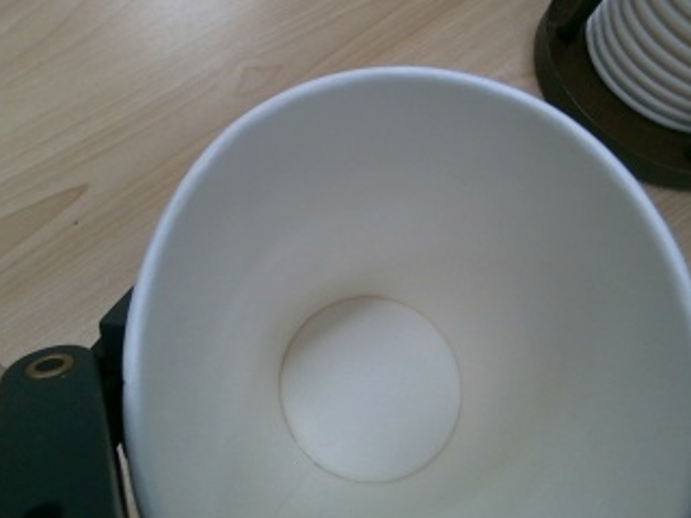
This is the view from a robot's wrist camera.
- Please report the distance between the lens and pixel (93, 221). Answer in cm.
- 15.5 centimetres.
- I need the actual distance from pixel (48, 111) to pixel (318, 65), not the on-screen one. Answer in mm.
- 102 millimetres.
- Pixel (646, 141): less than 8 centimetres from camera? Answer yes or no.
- No.
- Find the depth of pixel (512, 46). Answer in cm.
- 19.6 centimetres.
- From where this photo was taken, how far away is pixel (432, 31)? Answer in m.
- 0.195 metres.
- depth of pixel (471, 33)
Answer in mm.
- 197 millimetres.
